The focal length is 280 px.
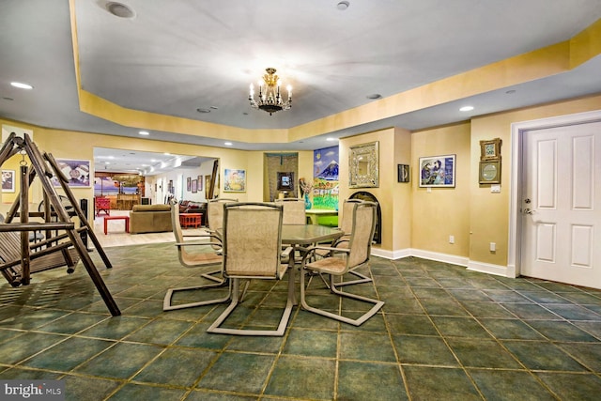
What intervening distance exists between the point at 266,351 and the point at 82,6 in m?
2.96

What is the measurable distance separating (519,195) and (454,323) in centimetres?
252

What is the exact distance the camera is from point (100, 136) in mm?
5723

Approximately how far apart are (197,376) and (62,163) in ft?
18.7

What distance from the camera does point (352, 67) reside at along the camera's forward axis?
3256 millimetres

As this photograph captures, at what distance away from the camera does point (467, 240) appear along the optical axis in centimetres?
448

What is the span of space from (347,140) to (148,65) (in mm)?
3664

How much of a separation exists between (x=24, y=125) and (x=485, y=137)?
7581mm

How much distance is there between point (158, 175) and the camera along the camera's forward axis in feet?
56.2

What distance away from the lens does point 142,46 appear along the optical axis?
9.20 feet

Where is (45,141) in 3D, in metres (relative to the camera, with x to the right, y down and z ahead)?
(-4.76, -1.11, 5.24)

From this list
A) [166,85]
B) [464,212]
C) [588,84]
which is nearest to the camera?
[588,84]

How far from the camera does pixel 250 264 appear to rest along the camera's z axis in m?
2.24

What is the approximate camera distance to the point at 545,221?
146 inches

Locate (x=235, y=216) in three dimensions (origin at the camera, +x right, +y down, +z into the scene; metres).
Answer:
(-0.50, 0.12, 2.15)

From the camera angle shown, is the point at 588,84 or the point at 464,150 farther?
the point at 464,150

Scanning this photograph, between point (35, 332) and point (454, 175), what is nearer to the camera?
point (35, 332)

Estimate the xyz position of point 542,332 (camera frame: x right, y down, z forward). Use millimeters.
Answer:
(1914, 1048, 2221)

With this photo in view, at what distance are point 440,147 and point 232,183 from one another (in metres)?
4.96

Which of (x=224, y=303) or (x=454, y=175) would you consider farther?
(x=454, y=175)

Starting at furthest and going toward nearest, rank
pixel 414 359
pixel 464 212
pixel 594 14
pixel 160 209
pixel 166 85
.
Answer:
pixel 160 209 > pixel 464 212 > pixel 166 85 > pixel 594 14 > pixel 414 359

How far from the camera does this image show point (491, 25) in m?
2.45

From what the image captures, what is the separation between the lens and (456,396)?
150cm
